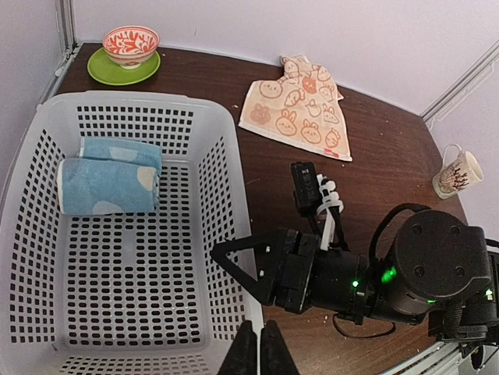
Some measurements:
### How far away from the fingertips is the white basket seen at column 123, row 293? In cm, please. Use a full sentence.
Measured at the fingertips, my distance to the white basket seen at column 123, row 293 is 26.3 cm.

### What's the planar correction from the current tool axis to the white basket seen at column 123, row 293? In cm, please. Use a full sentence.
To line the gripper up with the white basket seen at column 123, row 293 in its own frame, it should move 16.8 cm left and 14.2 cm down.

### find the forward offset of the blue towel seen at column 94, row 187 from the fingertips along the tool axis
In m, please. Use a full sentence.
Only counting the approach direction, the blue towel seen at column 94, row 187 is forward of the fingertip plane by 0.192 m.

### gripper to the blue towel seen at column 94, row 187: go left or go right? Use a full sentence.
From the hand's current position, the blue towel seen at column 94, row 187 is to the left.

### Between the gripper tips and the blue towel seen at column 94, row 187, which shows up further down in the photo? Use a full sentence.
The gripper tips are further down in the photo.

